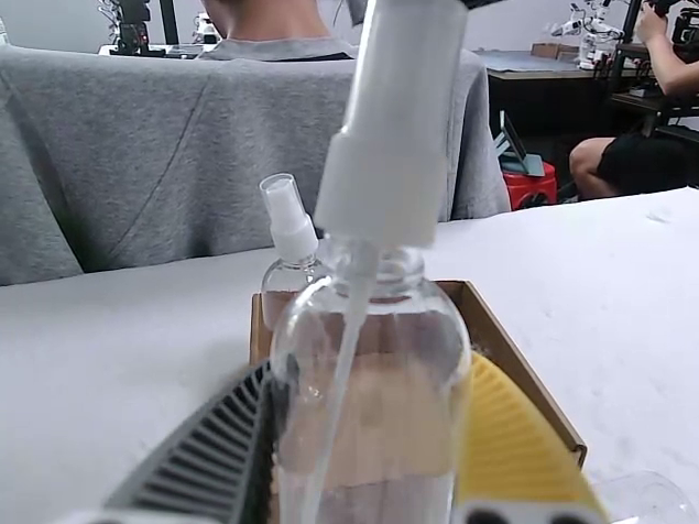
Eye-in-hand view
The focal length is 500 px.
How far away does the spot at (55, 441) sit from the point where this was shot (cm)?

approx. 30.2 cm

From where the camera is, is the spot at (119, 126) the more distant one compared to the spot at (397, 239)? Answer yes or no.

yes

Who's closer to the camera, the spot at (159, 135) or the cardboard box at pixel (514, 362)?

the cardboard box at pixel (514, 362)

Is the spot at (541, 310) set back farther from the camera than the spot at (417, 315)? Answer yes or no.

yes

Tell me the distance from the viewpoint to the spot at (285, 51). Answer in cm.

approx. 51.6 cm

What's the as-the-crow-flies distance from the spot at (119, 126) to the cardboard box at pixel (514, 362) (cm)?

approx. 34.2 cm

